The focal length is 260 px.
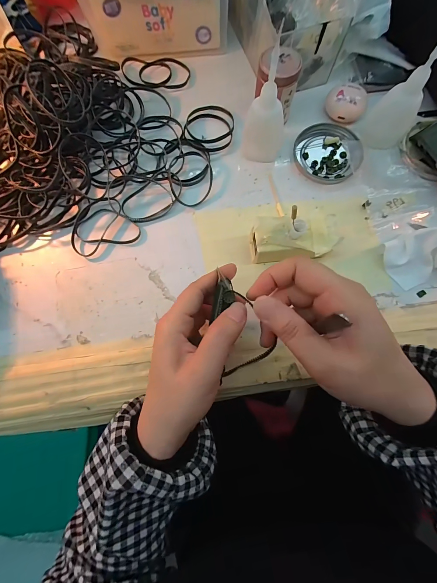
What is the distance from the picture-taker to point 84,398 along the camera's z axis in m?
0.251

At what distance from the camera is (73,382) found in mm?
254

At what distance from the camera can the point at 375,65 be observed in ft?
1.113

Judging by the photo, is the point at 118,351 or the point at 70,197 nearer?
the point at 118,351

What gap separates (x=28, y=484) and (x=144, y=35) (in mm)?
699

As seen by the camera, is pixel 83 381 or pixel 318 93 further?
pixel 318 93

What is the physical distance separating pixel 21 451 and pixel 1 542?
131 millimetres

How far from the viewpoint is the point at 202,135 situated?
329 millimetres

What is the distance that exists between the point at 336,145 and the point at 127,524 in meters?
0.432

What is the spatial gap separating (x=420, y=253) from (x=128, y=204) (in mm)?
324

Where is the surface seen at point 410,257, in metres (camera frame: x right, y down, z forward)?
(0.199, -0.035, 0.270)

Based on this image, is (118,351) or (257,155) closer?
(118,351)

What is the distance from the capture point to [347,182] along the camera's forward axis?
0.298 meters

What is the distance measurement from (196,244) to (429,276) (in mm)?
250

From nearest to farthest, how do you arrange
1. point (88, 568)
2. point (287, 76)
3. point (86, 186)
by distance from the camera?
point (88, 568) < point (287, 76) < point (86, 186)

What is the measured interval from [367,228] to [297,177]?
99 mm

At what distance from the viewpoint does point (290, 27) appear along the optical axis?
0.944ft

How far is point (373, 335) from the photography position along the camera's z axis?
0.506 feet

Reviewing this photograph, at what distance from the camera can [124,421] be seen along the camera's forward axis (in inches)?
8.00

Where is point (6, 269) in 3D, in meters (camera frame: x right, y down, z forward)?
(-0.238, -0.025, 0.292)

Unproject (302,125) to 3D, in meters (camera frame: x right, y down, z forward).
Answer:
(0.104, -0.206, 0.323)

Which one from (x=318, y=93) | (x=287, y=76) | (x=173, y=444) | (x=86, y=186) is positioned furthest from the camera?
(x=318, y=93)

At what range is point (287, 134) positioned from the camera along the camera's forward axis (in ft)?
1.054
